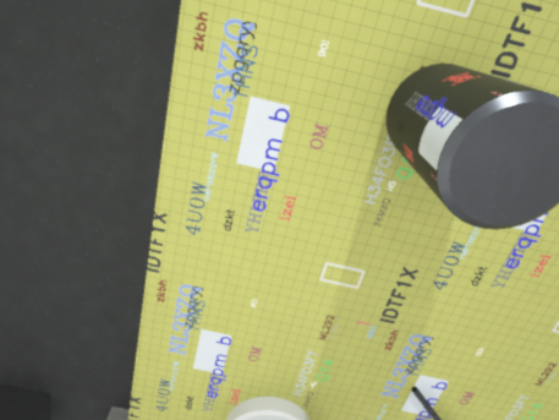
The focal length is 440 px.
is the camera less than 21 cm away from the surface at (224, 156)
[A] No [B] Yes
[A] No
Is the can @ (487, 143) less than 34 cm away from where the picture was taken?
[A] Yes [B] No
[A] Yes
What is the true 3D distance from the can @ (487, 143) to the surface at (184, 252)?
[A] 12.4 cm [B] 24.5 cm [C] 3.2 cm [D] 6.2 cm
[B] 24.5 cm
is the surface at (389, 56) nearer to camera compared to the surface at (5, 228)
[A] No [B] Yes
[B] Yes
